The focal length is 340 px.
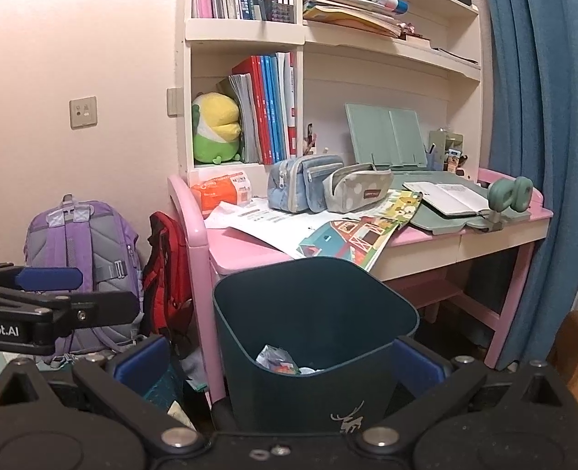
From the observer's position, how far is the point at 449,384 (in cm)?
7.2

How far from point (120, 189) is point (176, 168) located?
0.578 ft

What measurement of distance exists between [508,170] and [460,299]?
0.610 metres

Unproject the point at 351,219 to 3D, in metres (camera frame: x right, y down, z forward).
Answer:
(0.112, -0.029, 0.609)

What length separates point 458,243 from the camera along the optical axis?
0.705 m

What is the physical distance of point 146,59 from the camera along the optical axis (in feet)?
2.699

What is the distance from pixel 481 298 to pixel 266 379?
1305 millimetres

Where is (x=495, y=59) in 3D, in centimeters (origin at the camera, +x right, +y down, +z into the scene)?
(78.2, -68.0, 99.8)

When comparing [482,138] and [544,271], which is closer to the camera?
[544,271]

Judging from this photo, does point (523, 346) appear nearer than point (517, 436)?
No

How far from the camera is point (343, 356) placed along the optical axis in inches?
20.84

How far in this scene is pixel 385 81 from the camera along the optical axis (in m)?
1.103

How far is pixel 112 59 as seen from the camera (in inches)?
30.76

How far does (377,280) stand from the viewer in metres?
0.451

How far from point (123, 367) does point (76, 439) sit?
0.045 m

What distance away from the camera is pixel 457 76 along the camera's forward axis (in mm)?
1153

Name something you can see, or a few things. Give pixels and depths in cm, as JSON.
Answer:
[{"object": "blue pencil case", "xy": [303, 183], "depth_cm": 62.5}, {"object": "grey dotted pouch", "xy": [355, 188], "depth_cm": 64.9}, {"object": "dark teal waste bin", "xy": [316, 346], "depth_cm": 54.7}, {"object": "red backpack", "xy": [167, 277], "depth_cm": 77.9}, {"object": "blue curtain", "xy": [541, 130], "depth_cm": 92.3}, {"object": "pink desk", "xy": [243, 257], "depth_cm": 52.5}]

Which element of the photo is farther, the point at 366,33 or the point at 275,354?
the point at 366,33
